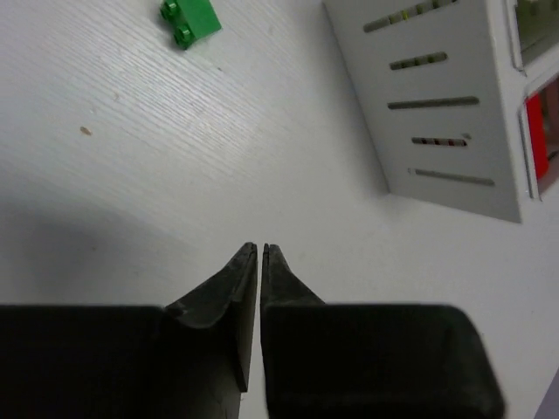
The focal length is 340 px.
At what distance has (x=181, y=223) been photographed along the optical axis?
260 millimetres

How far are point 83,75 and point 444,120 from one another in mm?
244

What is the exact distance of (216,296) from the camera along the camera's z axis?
8.7cm

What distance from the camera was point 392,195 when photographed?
0.352m

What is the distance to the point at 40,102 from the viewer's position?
206 millimetres

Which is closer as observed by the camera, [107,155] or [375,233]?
[107,155]

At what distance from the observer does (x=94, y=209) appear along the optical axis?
231 millimetres

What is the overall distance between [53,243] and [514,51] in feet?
1.000

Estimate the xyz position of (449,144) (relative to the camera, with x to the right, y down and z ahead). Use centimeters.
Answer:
(13.0, -5.0, 25.0)

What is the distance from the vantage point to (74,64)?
210 mm

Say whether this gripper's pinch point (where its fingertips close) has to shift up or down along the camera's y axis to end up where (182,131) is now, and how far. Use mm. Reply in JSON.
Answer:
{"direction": "up", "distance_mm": 75}

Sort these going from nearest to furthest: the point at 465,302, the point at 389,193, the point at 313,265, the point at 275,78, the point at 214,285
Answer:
the point at 214,285, the point at 275,78, the point at 313,265, the point at 389,193, the point at 465,302

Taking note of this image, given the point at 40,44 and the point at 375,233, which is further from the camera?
the point at 375,233

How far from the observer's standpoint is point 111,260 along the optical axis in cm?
24.2

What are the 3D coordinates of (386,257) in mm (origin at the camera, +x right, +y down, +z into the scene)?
(122, 47, 367)

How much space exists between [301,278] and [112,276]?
0.162 meters

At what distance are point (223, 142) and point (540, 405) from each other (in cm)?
76.2

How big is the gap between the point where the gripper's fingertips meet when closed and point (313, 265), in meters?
0.183

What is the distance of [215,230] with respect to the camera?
0.273m

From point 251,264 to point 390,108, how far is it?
218 millimetres

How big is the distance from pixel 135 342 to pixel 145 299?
0.248 m

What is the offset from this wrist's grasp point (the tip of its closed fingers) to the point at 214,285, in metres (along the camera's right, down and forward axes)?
(-0.011, 0.003, -0.054)

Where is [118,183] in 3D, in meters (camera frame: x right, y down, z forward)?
(-0.106, -0.020, 0.235)

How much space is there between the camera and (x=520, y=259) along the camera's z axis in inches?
19.38

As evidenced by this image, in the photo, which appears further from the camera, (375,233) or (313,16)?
(375,233)

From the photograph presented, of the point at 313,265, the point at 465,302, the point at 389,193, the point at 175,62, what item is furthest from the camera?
the point at 465,302

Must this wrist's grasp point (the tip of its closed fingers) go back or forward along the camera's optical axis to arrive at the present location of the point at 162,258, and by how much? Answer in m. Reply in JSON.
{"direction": "forward", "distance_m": 0.110}
